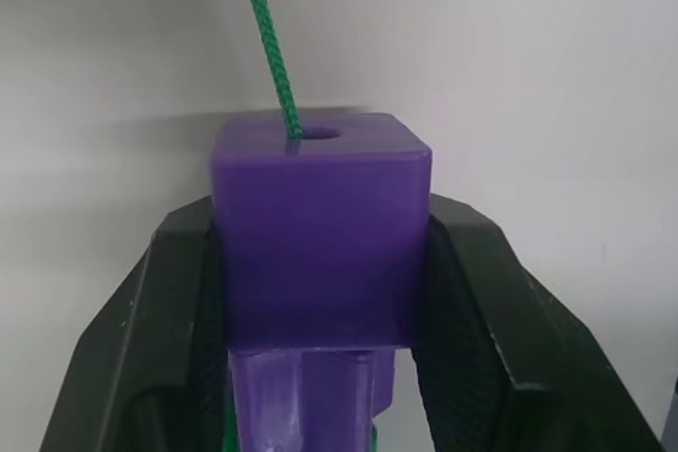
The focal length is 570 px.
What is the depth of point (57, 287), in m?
0.120
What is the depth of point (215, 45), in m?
0.100
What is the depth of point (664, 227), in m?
0.119
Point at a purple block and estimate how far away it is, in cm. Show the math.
Pixel: (321, 217)
Opposite edges: (217, 233), (425, 230)
Apparent span = sqrt((425 - 217)^2 + (233 - 230)^2) = 208 px
Actual span ≈ 2.8 cm
Distance from the camera = focal length * actual span / apparent span = 570 * 2.8 / 208 = 7.7 cm
